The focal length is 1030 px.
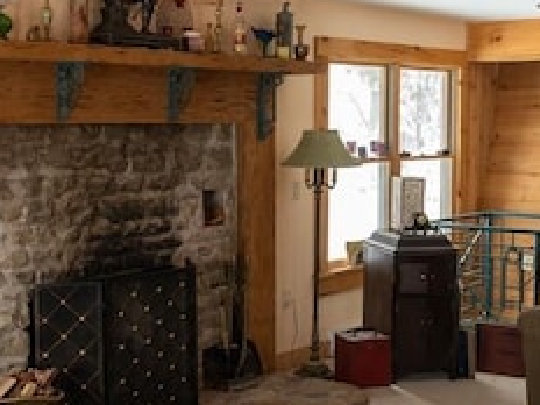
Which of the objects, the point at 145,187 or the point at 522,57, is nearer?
the point at 145,187

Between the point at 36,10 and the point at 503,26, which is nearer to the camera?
the point at 36,10

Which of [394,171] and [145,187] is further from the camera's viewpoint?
[394,171]

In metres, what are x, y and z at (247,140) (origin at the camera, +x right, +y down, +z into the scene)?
(-0.13, -0.35, 5.87)

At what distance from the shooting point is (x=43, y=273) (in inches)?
187

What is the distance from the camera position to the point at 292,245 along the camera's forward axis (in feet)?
20.7

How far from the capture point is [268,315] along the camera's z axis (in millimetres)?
6021

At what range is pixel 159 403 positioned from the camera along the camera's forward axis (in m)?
5.08

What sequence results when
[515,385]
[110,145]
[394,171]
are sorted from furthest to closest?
1. [394,171]
2. [515,385]
3. [110,145]

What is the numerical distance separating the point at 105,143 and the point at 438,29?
3395 millimetres

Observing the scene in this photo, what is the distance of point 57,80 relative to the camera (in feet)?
15.3

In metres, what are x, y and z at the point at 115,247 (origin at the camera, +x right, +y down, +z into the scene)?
(-0.77, 0.23, 5.11)

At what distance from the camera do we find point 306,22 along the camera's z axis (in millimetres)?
6220

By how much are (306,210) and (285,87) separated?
2.58ft

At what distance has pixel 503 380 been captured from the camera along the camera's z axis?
626 cm

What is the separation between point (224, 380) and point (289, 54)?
73.8 inches

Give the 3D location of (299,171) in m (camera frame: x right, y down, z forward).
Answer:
(0.18, -0.19, 6.31)

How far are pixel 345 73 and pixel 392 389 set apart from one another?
218 cm

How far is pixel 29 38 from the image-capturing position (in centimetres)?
452

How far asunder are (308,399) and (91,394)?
1.29 m

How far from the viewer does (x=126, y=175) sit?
17.0 ft

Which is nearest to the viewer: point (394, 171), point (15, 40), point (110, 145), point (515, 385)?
point (15, 40)

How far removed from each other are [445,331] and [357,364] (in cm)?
64
